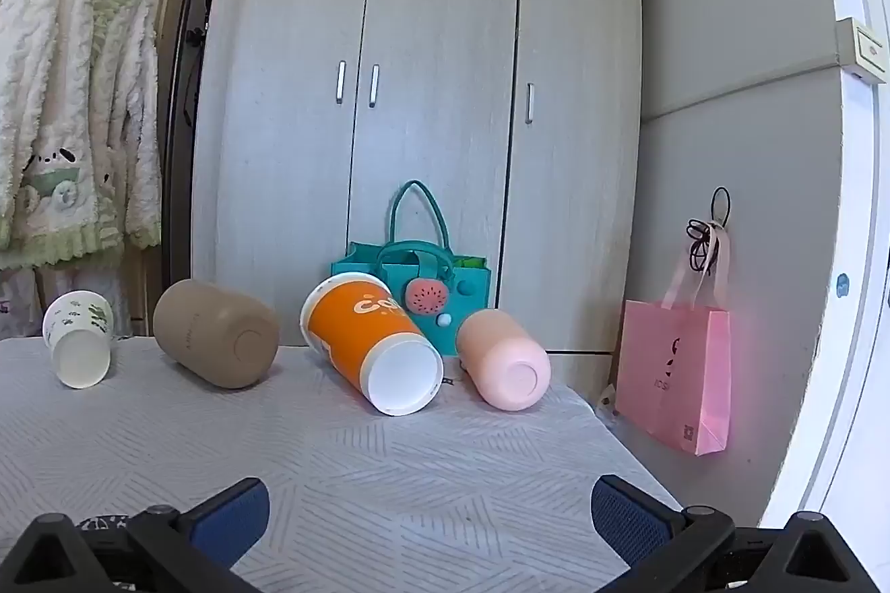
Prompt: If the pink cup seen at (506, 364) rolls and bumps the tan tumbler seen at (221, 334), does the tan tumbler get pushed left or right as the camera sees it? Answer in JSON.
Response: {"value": "left"}

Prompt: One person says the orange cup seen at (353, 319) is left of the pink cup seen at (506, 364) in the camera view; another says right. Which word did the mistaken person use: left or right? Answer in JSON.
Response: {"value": "right"}

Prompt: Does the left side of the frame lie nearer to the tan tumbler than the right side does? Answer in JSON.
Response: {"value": "yes"}

